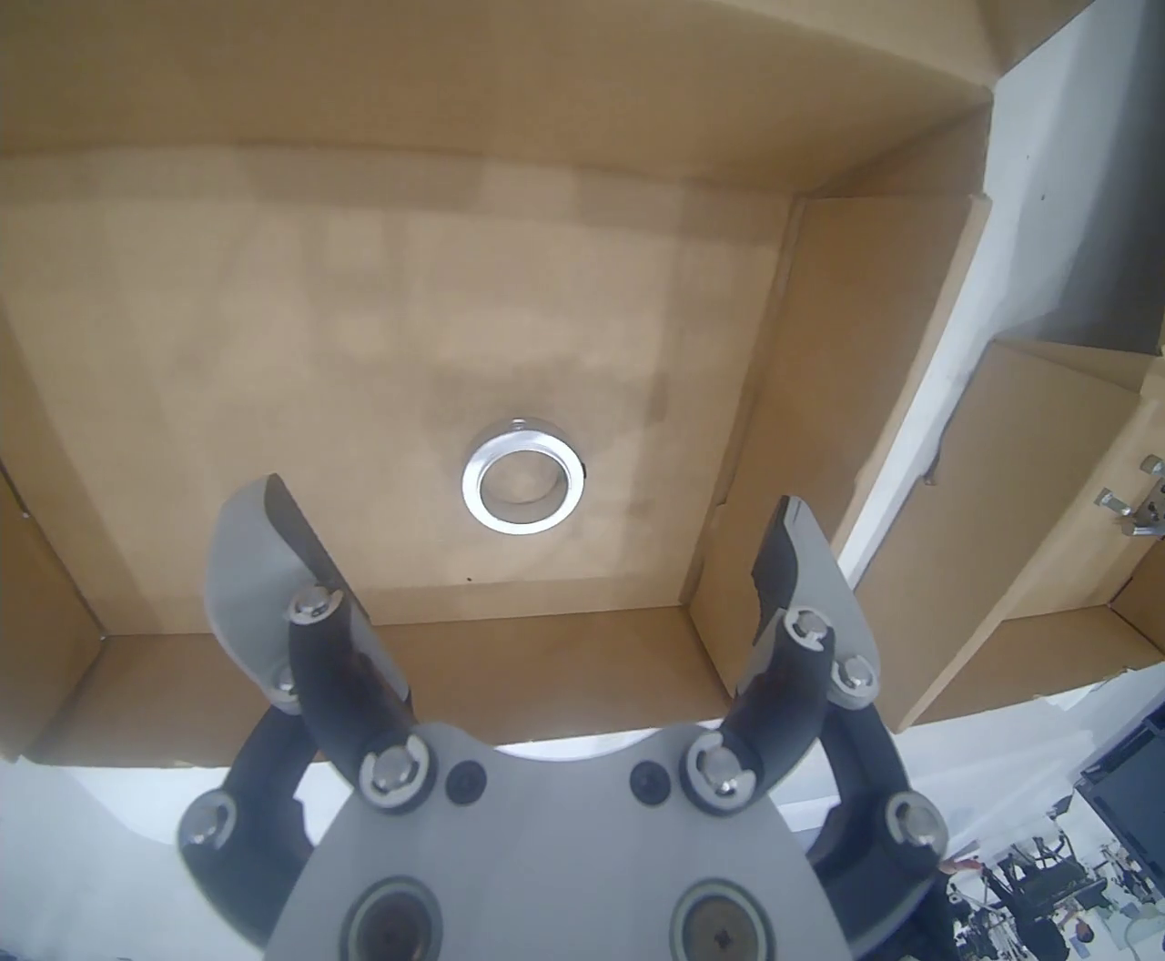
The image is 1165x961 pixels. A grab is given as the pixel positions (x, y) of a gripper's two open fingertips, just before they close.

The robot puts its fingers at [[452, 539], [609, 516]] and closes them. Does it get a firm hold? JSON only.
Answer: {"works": false, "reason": "slips"}

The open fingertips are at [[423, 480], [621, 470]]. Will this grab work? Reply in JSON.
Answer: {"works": true}

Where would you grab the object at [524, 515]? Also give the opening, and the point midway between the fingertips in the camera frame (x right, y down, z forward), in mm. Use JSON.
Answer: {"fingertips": [[439, 488], [607, 462]], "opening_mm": 72, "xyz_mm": [-17, -2, 184]}

